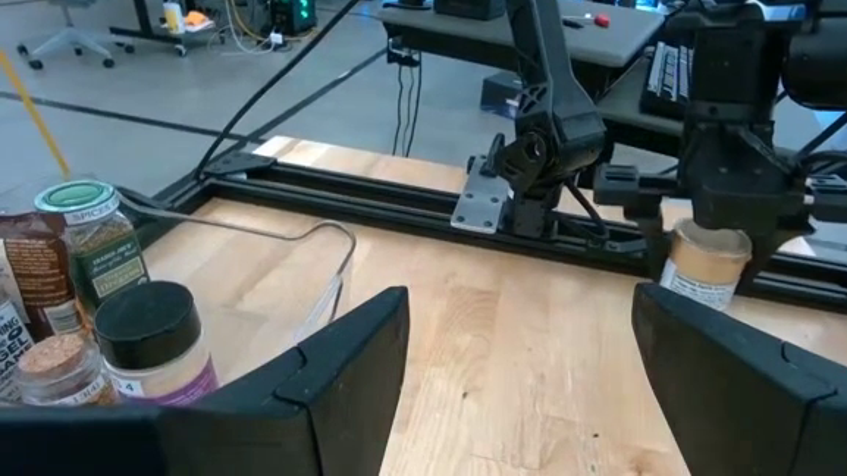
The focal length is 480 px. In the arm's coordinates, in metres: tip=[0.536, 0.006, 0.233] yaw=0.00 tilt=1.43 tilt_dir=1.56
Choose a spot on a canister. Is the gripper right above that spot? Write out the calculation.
Canister: pixel (709, 265)
Spot straight below the gripper: below the picture
Error right in the picture ~ 0.185 m
Error up in the picture ~ 0.217 m
Picture right, in the arm's axes = (cos(yaw), sin(yaw)) = (cos(0.00), sin(0.00)) = (1.000, 0.000)
Picture up, in the arm's axes = (-sin(yaw), cos(yaw)) = (0.000, 1.000)
Move = error right * picture right + error up * picture up = 0.185 * (1.000, 0.000) + 0.217 * (0.000, 1.000) = (0.185, 0.217) m
Goal = tip + move = (0.536, 0.006) + (0.185, 0.217) = (0.721, 0.223) m
Distance to move = sqrt(0.185**2 + 0.217**2) = 0.285 m
Lined up (within 0.02 m)? 0.285 >= 0.02, so no
